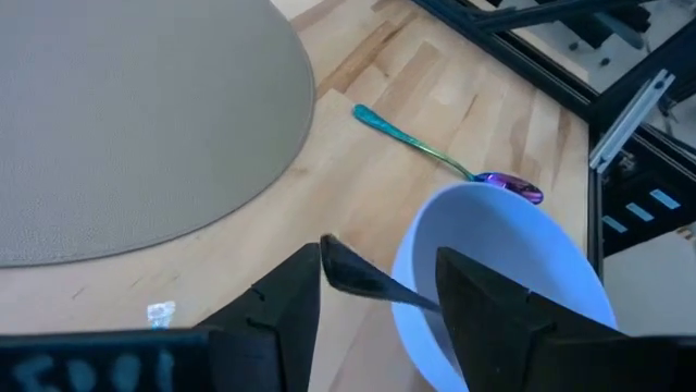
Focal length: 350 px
end effector lateral offset to the bowl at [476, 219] (m; positive means left): -0.084
the bowl along-axis offset from the gripper tips (m): 0.147
the utensil at [368, 118] offset from fingertips along pointing direction (m): 0.256
Aim at the utensil at [368, 118] image vertical direction: up
